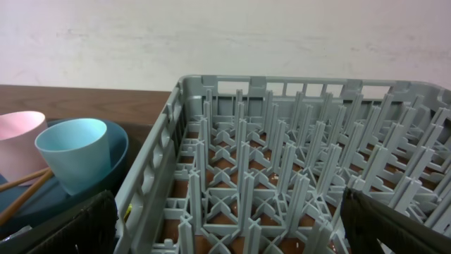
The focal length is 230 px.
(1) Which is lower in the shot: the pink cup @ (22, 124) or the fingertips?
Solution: The fingertips are lower in the shot.
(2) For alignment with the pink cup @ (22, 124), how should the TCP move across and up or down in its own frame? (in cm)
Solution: The gripper should go 27.5 centimeters left and 5.5 centimeters down.
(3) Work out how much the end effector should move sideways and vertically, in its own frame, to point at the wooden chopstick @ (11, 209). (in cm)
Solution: You'd move 21.8 centimeters left and 10.3 centimeters down.
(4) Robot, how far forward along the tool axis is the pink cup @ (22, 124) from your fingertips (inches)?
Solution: Looks like 8.2 inches.
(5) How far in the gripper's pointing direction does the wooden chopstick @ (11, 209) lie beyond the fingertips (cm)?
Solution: Roughly 10.3 centimeters ahead of the tips.
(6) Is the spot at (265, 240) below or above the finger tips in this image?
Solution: In the image, the spot at (265, 240) is below the finger tips.
